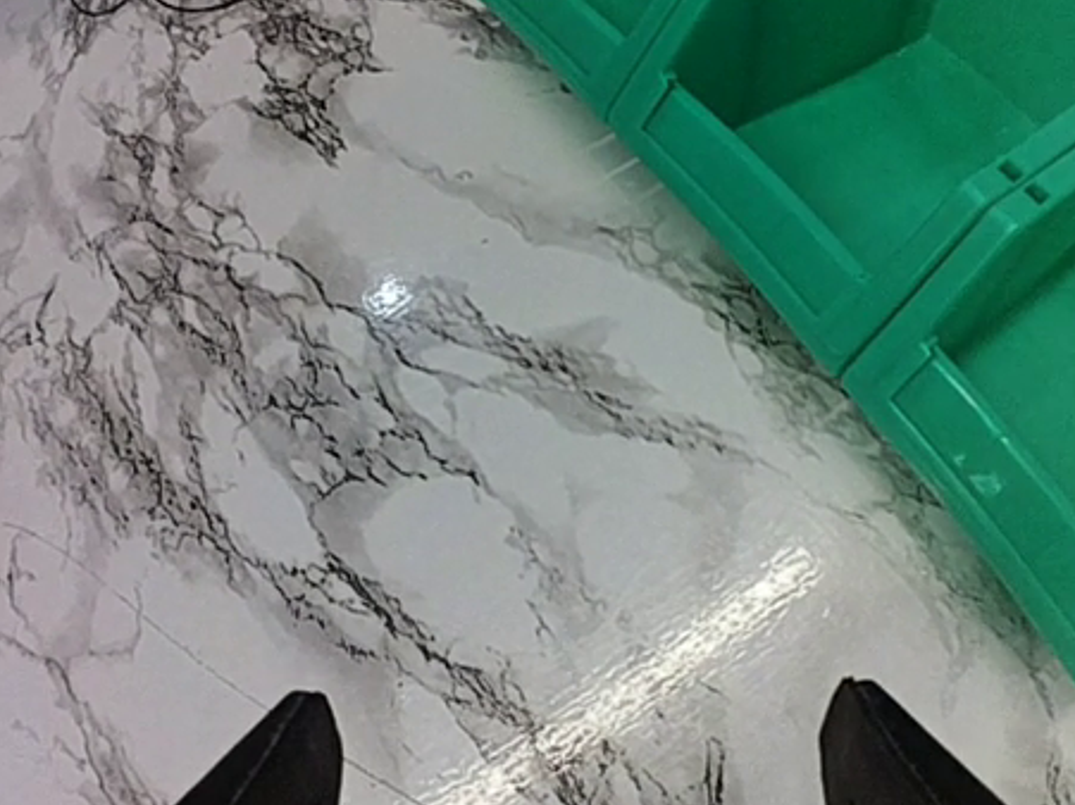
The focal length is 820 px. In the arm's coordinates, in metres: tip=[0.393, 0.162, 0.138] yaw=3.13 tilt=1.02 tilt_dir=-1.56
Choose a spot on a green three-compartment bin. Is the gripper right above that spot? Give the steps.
Green three-compartment bin: pixel (873, 98)
Where the gripper would land: (599, 761)
Offset right in the picture ≈ 0.120 m
Offset up in the picture ≈ 0.239 m
Picture right, in the arm's axes = (cos(yaw), sin(yaw)) = (cos(3.13), sin(3.13)) = (-1.000, 0.012)
Picture up, in the arm's axes = (-sin(yaw), cos(yaw)) = (-0.012, -1.000)
Move = offset right × picture right + offset up × picture up = 0.120 × (-1.000, 0.012) + 0.239 × (-0.012, -1.000) = (-0.123, -0.238) m
Target = tip + move = (0.393, 0.162) + (-0.123, -0.238) = (0.270, -0.076) m
Distance to move = √((-0.123)² + (-0.238)²) = 0.268 m
Lined up (within 0.02 m)? 0.268 ≥ 0.02, so no
